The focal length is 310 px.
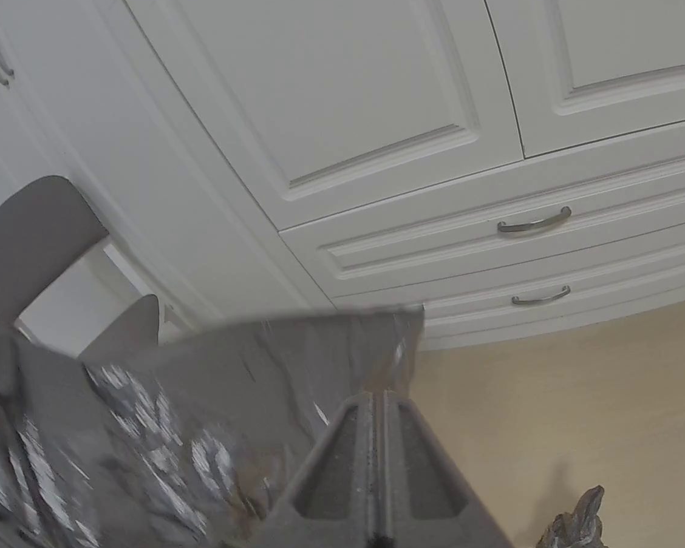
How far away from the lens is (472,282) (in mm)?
523

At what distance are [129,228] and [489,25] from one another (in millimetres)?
757

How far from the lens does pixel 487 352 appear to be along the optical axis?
26.01 inches

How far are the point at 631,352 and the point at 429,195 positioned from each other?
0.54 meters

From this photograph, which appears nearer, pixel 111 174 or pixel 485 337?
pixel 111 174

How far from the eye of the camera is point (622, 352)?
488 millimetres

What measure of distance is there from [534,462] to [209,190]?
0.74m

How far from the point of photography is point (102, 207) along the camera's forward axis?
60.3 cm

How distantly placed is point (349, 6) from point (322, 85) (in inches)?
3.81

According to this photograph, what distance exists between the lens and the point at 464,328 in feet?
2.08

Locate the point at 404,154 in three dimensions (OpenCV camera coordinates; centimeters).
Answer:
(8.0, -15.4, 38.2)

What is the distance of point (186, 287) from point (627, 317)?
1.02 meters

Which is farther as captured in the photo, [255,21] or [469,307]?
[469,307]

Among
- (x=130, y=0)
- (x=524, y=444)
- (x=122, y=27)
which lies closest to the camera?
(x=130, y=0)

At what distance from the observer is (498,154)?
34.8 cm

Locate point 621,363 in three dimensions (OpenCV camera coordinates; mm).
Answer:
(544, 196, 479)

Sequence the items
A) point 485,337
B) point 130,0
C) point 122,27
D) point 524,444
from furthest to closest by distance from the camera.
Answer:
point 485,337 > point 524,444 > point 122,27 > point 130,0

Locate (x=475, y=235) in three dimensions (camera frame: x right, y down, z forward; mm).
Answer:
(200, -55, 444)

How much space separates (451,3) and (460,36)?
0.04 metres

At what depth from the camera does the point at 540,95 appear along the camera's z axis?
0.28 meters

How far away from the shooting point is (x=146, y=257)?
2.286 feet

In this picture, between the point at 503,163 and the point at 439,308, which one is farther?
the point at 439,308

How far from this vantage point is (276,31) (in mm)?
295
